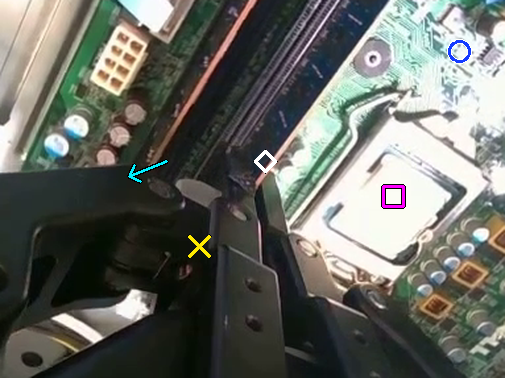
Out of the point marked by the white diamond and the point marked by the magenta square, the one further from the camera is the point marked by the magenta square.
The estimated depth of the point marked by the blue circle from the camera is 16.9 centimetres.
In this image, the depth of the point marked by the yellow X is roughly 10.9 centimetres.
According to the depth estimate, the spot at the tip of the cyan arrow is 10.8 centimetres from the camera.
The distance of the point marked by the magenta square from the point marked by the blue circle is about 5.2 centimetres.
